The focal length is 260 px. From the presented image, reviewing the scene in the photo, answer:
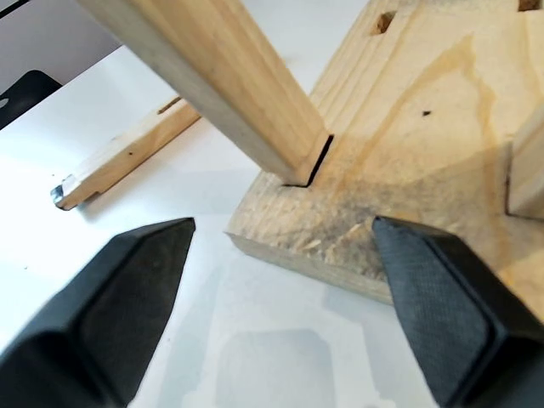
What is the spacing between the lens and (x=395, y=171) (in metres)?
0.111

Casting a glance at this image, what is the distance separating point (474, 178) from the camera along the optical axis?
0.321ft

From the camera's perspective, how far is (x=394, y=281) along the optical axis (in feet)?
0.268

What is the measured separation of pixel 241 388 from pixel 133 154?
201 millimetres

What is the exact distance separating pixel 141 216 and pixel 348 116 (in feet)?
0.504

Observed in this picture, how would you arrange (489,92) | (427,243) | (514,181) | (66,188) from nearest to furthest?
(427,243) → (514,181) → (489,92) → (66,188)

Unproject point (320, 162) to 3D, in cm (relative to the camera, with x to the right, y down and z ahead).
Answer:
(2.2, -2.7, 12.9)

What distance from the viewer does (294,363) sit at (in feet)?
0.338

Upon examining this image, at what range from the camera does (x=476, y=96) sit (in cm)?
11.7

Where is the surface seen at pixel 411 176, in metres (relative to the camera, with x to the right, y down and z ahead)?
(0.056, -0.016, 0.107)

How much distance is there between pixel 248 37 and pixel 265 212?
0.070 metres

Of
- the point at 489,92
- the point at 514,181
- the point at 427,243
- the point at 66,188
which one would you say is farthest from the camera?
the point at 66,188

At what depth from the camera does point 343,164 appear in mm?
122

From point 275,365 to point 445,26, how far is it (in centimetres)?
20.5

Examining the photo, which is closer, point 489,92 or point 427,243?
point 427,243

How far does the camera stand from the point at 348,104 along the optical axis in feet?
0.474

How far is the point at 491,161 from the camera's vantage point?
9.9 centimetres

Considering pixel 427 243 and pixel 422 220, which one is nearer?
pixel 427 243

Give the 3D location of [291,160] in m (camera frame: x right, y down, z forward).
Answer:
(0.007, -0.025, 0.114)

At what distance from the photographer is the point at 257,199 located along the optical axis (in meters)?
0.132

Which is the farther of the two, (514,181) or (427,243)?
(514,181)

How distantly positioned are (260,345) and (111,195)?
18.4 centimetres

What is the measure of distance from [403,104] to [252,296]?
12.0cm
